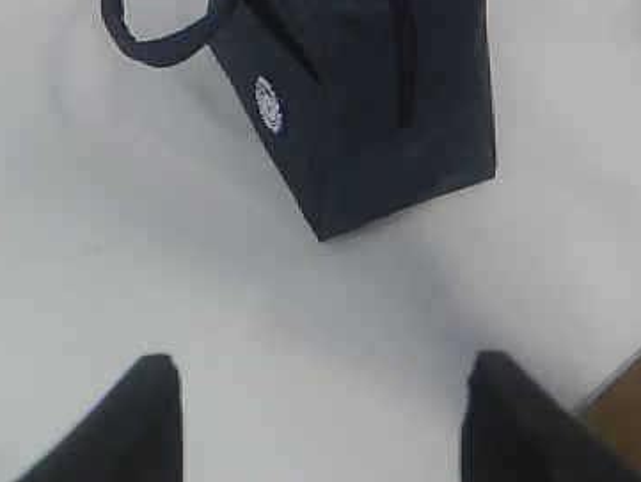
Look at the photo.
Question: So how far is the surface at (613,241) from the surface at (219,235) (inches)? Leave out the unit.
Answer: 9.1

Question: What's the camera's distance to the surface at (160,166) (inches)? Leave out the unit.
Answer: 22.3

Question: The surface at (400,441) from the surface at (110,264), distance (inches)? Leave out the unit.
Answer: 8.1

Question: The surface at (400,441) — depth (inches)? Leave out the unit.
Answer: 17.9

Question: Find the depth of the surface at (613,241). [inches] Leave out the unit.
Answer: 19.7

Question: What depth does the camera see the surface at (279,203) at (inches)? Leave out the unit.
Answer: 21.3

